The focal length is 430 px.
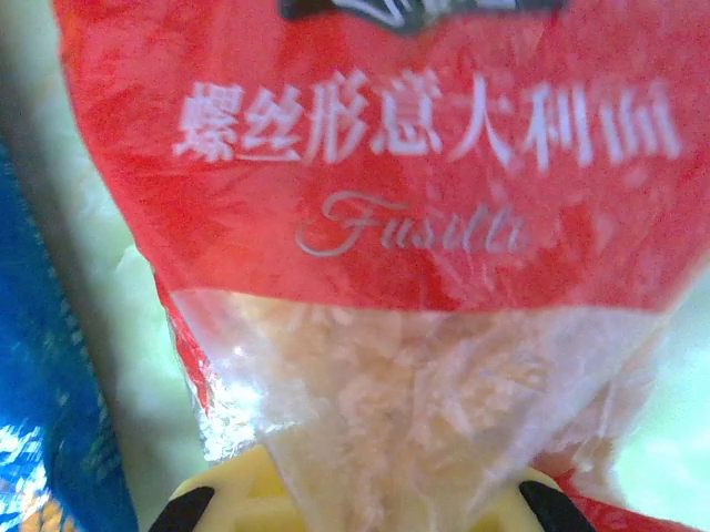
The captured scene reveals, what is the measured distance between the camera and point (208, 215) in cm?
13.1

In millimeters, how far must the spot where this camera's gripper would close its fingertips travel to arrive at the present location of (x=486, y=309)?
55

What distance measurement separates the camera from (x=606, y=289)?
0.13m

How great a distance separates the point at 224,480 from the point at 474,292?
0.09m

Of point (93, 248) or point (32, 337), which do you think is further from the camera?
point (93, 248)

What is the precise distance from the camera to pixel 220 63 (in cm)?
13.7

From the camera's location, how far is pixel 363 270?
127mm

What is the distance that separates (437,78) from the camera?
13.2cm

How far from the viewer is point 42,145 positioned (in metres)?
0.15

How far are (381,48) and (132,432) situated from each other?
0.17 meters

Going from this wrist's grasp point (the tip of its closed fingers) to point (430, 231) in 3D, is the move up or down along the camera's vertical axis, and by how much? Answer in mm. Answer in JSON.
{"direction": "up", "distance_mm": 47}

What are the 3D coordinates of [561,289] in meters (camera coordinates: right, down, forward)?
(0.062, 0.007, 0.131)

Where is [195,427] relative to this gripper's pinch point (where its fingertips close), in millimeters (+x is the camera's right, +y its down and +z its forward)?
(-63, 24, 70)

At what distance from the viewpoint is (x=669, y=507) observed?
0.490 feet

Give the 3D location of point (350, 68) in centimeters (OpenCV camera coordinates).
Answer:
(-0.3, -6.1, 13.3)

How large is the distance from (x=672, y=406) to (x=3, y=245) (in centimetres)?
21.7

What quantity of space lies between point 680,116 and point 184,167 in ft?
0.50

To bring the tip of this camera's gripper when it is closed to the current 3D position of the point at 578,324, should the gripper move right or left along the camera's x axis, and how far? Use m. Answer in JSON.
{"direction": "right", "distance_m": 0.066}

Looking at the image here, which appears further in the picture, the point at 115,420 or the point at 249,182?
the point at 115,420

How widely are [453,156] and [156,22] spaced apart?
10.5cm

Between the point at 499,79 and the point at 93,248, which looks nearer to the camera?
the point at 499,79

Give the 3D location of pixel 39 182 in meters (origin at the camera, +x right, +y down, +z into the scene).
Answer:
(-0.113, -0.030, 0.152)

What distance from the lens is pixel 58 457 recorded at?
129 millimetres

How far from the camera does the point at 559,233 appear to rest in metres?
0.13

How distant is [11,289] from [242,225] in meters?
0.07
